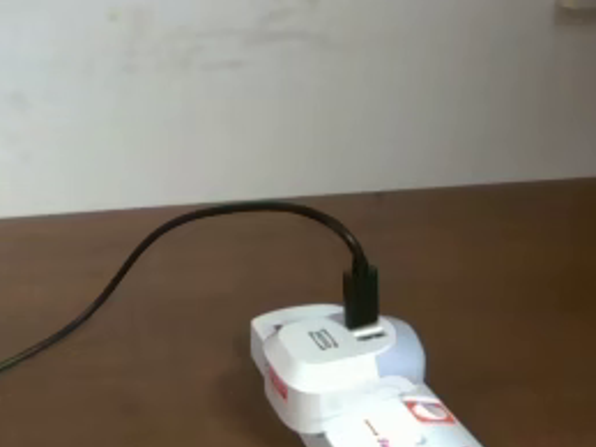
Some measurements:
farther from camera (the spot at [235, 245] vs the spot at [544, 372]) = spot at [235, 245]
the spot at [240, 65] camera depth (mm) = 589
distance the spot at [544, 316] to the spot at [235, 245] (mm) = 217
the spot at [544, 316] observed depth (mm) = 480
